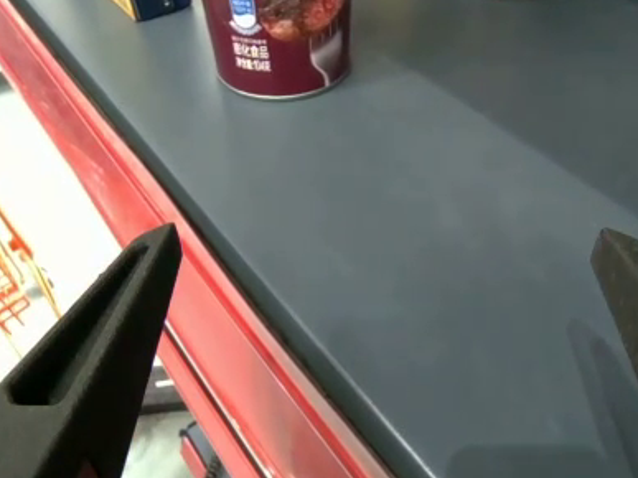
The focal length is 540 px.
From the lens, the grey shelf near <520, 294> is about 0.18 m away.
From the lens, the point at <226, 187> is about 0.22 m away.
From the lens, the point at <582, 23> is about 0.31 m away.
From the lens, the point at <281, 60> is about 0.25 m away.
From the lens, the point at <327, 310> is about 0.18 m away.
